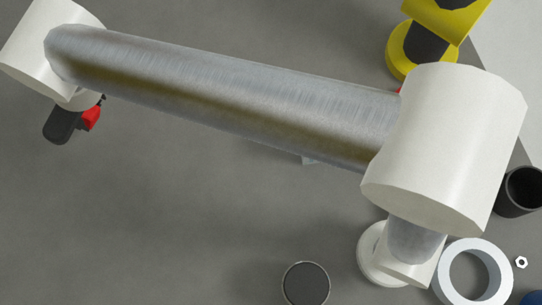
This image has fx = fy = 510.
The scene depth at the mug located at column 520, row 192 is 32.5 in.
The scene depth at the plug located at column 92, row 115 is 31.0 in.
The scene depth at the surface at column 247, row 102 is 14.5 in.
The scene depth at the jar located at column 305, row 284 is 26.2 in.
